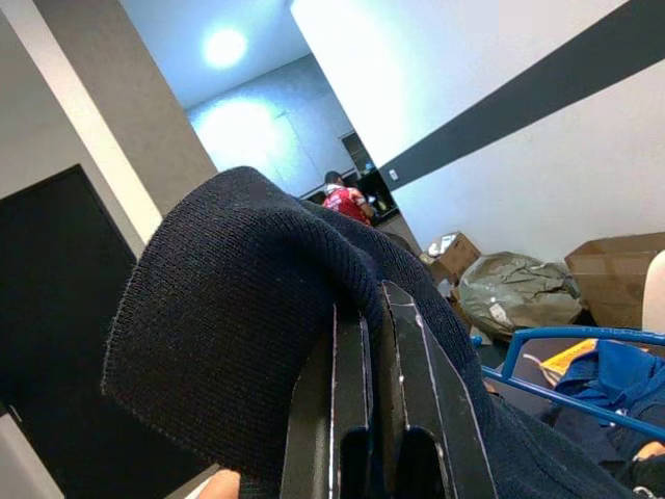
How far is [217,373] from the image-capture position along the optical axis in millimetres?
86

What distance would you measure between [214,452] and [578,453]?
0.135 meters

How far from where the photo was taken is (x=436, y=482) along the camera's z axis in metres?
0.061

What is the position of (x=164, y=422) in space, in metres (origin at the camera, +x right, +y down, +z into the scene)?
(-0.035, 0.036, 0.086)

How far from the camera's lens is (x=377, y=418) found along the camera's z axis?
2.90 inches

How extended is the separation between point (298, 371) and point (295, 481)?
1.03 inches

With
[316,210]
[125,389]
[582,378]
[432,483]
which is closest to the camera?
[432,483]

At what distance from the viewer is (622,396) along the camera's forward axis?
568 millimetres

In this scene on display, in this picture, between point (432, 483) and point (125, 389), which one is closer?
point (432, 483)

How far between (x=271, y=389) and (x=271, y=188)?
5.6cm

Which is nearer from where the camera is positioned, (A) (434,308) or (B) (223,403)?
(B) (223,403)

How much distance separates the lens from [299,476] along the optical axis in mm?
63

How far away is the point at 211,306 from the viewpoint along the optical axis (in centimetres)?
8.9

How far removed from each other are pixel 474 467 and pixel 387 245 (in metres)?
0.077

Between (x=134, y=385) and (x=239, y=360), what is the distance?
0.92 inches

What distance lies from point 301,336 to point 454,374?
0.106ft

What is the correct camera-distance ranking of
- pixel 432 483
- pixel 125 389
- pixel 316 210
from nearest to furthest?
pixel 432 483, pixel 125 389, pixel 316 210

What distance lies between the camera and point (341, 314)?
8.9cm

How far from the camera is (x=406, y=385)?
0.070 m

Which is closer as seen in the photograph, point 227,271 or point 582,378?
point 227,271

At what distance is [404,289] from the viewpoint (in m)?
0.122

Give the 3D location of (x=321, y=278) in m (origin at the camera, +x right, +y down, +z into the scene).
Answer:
(-0.003, 0.007, 0.095)

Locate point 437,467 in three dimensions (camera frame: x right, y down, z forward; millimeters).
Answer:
(15, 32, 61)
